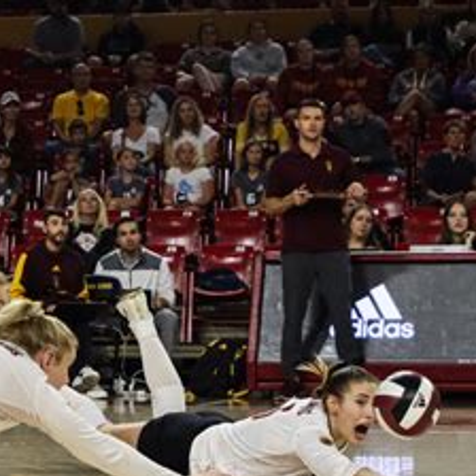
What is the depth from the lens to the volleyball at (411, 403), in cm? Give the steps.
Opposite edges: (406, 370), (406, 438)
Real size parallel to the image plane ≈ 28.4 cm
Size in pixels = 438 - 370 = 68 px
Focal length ≈ 2150 px
Depth = focal length * real size / size in pixels = 2150 * 28.4 / 68 = 897.9 cm
